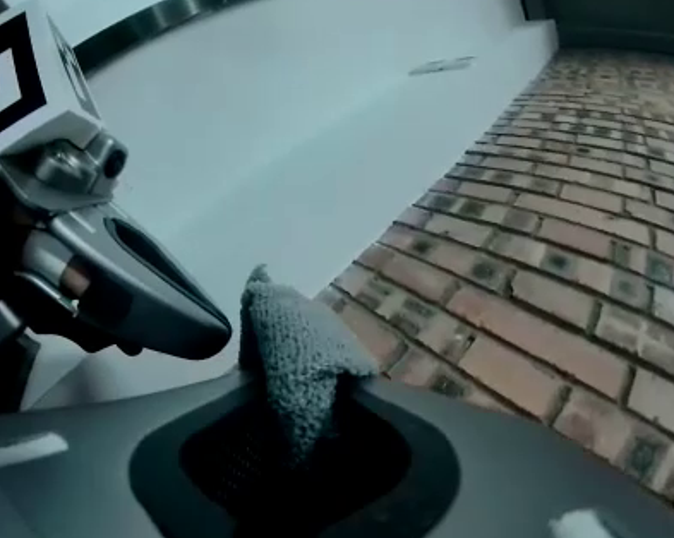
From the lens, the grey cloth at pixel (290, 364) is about 0.067m away.
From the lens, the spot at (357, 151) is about 0.484m away.
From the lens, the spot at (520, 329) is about 0.285m away.
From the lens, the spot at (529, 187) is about 0.426m away.
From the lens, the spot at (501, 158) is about 0.513m away.
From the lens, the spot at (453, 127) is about 0.594m away.
